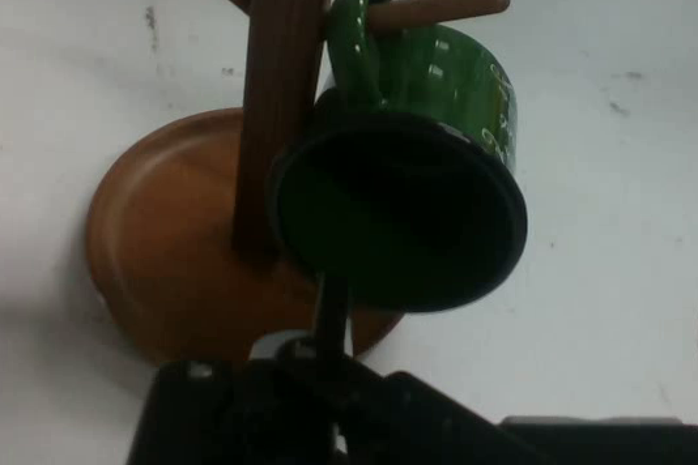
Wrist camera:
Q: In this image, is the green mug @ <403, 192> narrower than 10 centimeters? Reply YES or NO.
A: YES
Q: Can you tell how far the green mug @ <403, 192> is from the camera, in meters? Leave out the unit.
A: 0.325
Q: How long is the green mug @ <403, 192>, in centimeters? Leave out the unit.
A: 10.8
